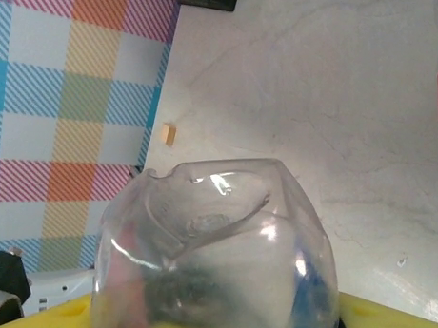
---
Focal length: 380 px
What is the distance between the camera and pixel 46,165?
696 mm.
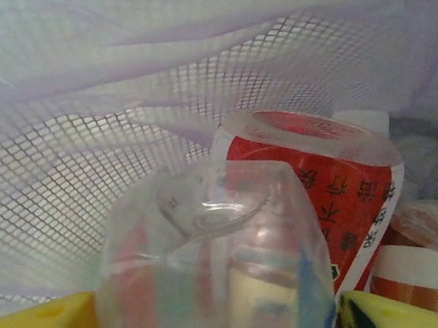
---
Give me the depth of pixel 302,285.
83 mm.
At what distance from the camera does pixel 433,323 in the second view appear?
71 mm.
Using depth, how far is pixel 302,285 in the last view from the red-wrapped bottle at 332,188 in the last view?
41 mm.
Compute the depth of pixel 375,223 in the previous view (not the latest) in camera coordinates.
326 mm.
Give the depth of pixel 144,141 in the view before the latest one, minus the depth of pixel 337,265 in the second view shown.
663 mm.
